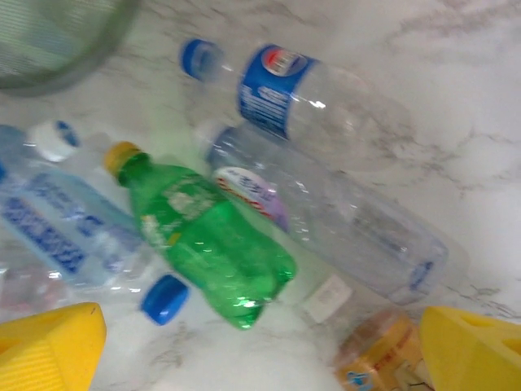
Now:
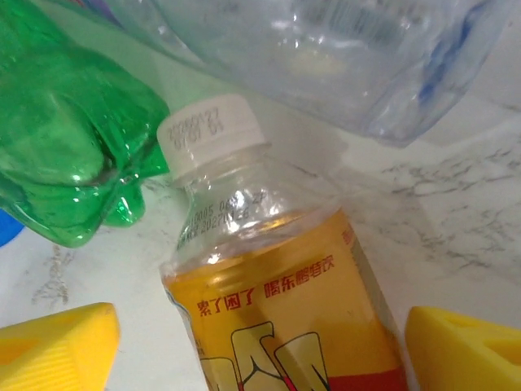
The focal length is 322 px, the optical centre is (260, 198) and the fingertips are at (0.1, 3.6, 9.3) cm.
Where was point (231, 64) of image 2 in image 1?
[332, 257]
